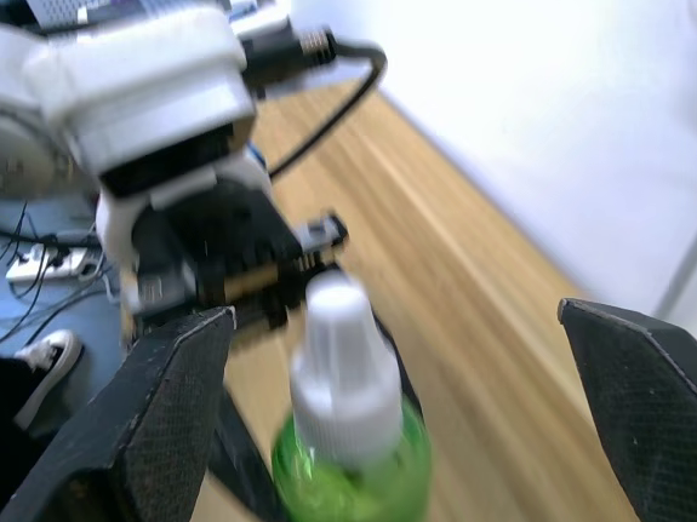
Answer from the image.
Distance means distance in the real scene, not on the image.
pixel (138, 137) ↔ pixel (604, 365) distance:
10 cm
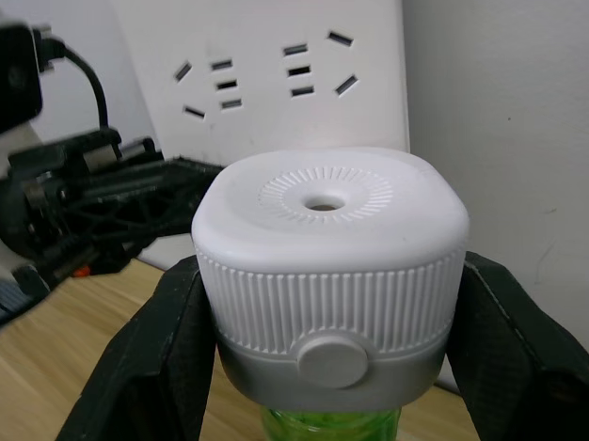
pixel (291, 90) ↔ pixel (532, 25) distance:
9 cm
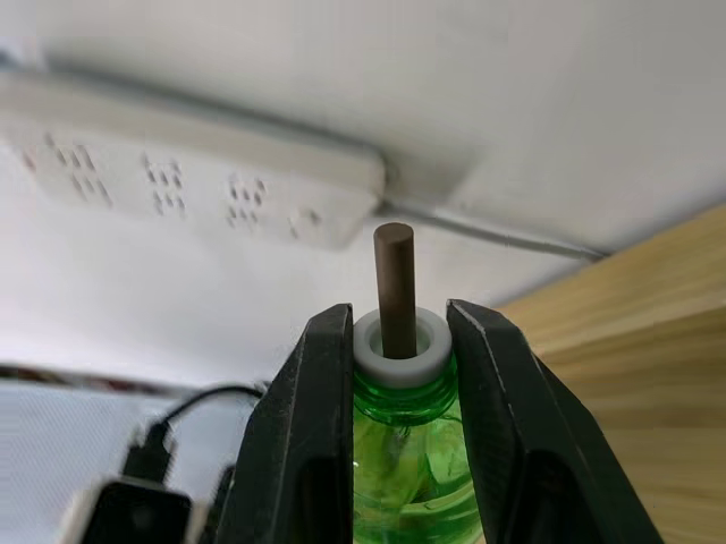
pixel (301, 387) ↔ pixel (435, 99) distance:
17 cm
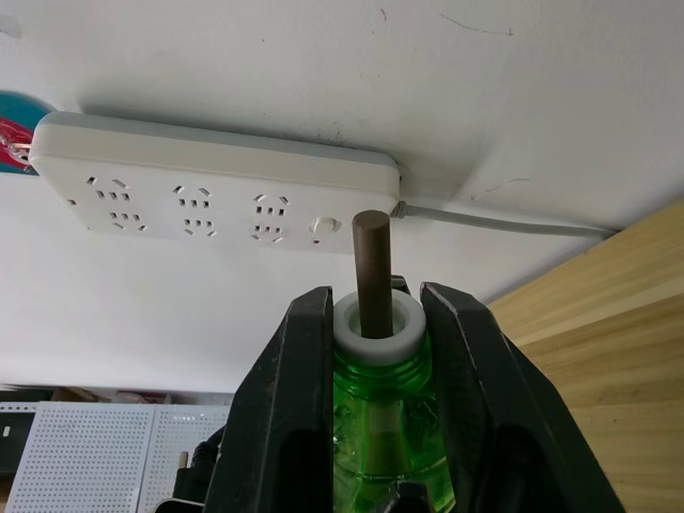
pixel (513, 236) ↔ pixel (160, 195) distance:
25 cm
